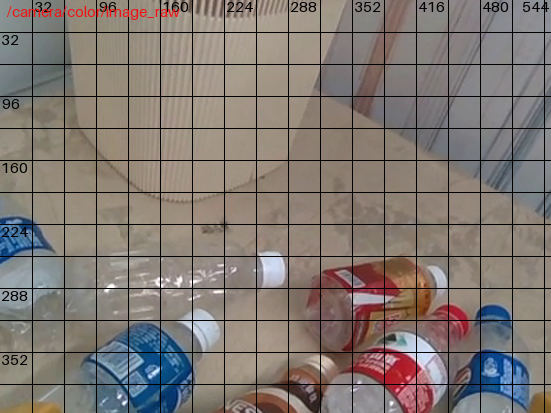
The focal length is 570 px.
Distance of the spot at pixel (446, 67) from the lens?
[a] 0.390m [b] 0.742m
b
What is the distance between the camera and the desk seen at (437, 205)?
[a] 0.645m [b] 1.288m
a
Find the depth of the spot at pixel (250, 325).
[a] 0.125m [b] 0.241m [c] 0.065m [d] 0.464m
d
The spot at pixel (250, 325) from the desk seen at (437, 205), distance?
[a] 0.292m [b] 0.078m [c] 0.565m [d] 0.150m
a
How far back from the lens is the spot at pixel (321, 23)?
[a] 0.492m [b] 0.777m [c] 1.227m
a
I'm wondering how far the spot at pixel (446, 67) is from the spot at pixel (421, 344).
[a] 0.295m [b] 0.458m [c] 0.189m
b
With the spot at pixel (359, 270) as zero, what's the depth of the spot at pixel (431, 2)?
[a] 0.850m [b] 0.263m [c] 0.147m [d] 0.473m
b
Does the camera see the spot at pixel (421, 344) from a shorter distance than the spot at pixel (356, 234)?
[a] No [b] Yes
b
